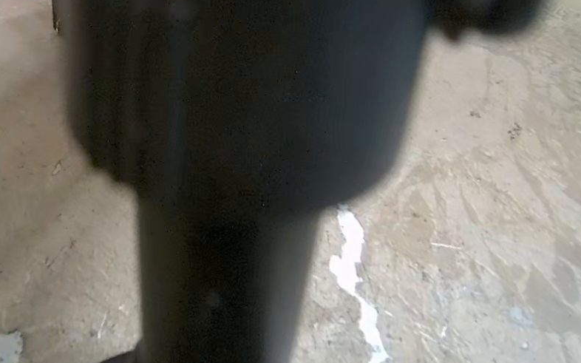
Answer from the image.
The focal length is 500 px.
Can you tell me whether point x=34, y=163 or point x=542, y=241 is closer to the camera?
point x=34, y=163

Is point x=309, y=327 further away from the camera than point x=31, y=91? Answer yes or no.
no

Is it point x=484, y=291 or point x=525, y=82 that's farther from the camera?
point x=525, y=82

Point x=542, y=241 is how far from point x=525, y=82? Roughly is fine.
6 inches

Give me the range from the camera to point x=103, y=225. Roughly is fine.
8 inches

